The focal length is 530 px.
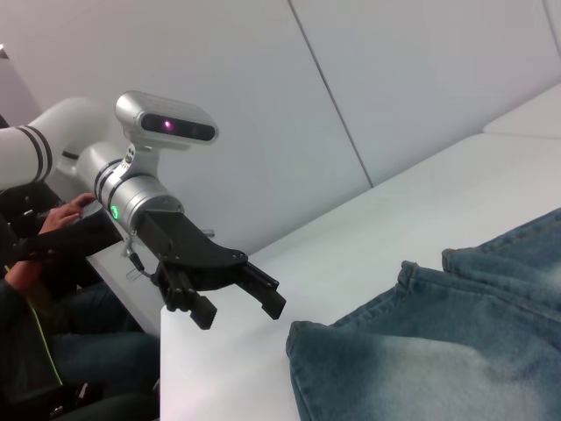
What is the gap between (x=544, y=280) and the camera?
43.9 cm

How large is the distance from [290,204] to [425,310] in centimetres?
42.7

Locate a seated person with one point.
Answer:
[24, 276]

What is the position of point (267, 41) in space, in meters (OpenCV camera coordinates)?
(-0.028, -0.258, 0.808)

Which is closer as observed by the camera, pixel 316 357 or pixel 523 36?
pixel 316 357

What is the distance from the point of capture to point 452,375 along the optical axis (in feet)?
1.265

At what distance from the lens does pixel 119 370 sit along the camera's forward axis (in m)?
1.411

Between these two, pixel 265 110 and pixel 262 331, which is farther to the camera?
pixel 265 110

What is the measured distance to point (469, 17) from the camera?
0.874 meters

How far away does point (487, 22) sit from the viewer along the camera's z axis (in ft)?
2.897

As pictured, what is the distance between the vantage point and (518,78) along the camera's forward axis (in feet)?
3.018

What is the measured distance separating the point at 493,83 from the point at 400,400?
0.686m

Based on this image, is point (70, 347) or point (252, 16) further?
point (70, 347)

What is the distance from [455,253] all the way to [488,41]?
52.8 centimetres

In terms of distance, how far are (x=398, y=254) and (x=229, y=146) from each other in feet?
1.129

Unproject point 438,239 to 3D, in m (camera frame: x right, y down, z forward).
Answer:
(0.172, 0.031, 0.603)

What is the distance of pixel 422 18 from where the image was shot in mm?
856

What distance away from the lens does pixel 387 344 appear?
455 mm
